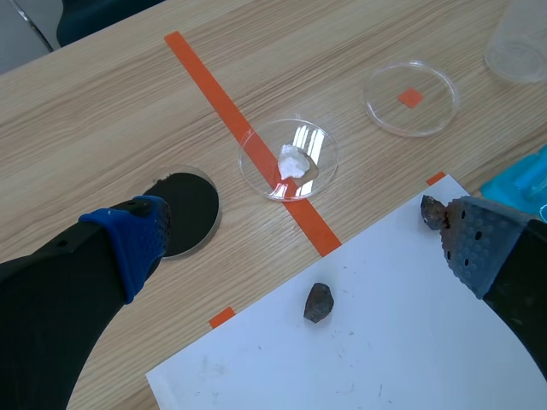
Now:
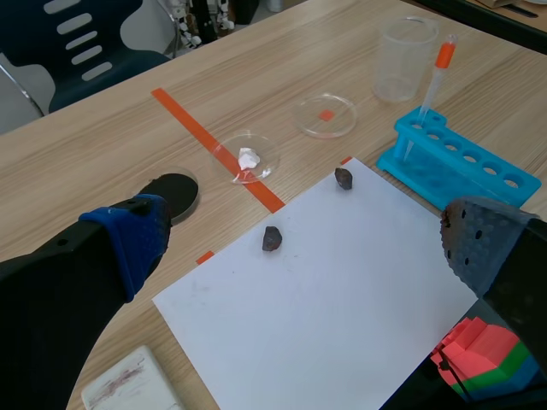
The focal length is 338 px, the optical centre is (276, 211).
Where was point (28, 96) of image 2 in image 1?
[27, 19]
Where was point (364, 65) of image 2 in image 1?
[474, 14]
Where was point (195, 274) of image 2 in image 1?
[206, 343]
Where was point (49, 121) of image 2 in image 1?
[33, 72]
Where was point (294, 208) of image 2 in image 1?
[354, 253]
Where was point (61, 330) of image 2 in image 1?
on the gripper
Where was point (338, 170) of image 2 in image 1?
[427, 202]
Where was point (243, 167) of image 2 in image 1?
[284, 176]
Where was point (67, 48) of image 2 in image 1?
out of view
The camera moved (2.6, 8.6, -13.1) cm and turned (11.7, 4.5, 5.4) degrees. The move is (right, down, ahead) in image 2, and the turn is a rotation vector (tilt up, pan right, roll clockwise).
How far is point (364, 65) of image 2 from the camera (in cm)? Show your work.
Same point in image 1: (474, 14)
Lens distortion: small
With the camera's turn undone = (474, 14) rotated by (-11.7, -4.5, -5.4) degrees = (410, 89)
Parallax in x = 410 - 364 = 46 px
Pixels from centre = 410 - 276 = 134 px
Depth = (focal length · move right - pixels from centre · move ahead) / parallax = (338 · 2.6 - 134 · (-13.1)) / 46 = (878.8 - (-1755.4)) / 46 = 2634.2 / 46 = 57.3 cm
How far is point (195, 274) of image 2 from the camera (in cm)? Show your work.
Same point in image 1: (206, 343)
Lens distortion: small
With the camera's turn undone = (206, 343) rotated by (-11.7, -4.5, -5.4) degrees = (186, 443)
Parallax in y = 443 - 274 = 169 px
Pixels from centre = 443 - 211 = 232 px
Depth = (focal length · move down - pixels from centre · move ahead) / parallax = (338 · 8.6 - 232 · (-13.1)) / 169 = (2906.8 - (-3039.2)) / 169 = 5946 / 169 = 35.2 cm
